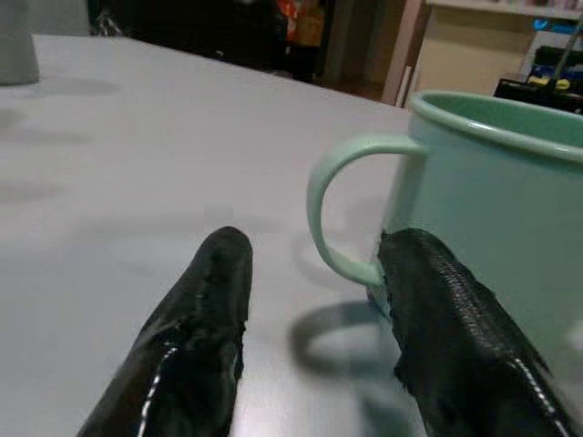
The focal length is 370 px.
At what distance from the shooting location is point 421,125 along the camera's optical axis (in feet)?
0.387

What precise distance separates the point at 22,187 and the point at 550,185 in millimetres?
218

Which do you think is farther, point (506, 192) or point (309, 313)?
point (309, 313)

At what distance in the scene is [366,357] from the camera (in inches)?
4.76

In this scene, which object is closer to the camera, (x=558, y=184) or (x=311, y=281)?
(x=558, y=184)

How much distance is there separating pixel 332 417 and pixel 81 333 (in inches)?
3.03

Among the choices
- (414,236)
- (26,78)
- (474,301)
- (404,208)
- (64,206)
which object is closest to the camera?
(474,301)

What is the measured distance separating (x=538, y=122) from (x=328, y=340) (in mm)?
127

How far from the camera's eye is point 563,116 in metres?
0.152

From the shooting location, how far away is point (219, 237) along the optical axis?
93mm

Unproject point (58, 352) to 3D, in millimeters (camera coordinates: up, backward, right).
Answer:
(-39, -104, -65)

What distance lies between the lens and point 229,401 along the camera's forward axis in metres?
0.075

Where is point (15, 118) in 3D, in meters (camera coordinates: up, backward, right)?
(0.070, -0.271, -0.200)

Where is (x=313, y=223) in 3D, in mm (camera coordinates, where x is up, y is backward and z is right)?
(-3, -127, 8)

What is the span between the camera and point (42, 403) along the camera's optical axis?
90 mm

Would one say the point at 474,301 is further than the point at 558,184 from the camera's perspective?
No

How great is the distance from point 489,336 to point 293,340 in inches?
2.87

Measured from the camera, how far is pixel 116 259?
0.470ft

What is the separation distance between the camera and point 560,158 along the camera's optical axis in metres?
0.093

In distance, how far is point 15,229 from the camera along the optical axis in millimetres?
152

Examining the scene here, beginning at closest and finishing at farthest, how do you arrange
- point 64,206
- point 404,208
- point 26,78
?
point 404,208 → point 64,206 → point 26,78

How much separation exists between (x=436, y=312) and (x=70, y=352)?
9.8 centimetres

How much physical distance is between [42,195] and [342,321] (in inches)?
6.01
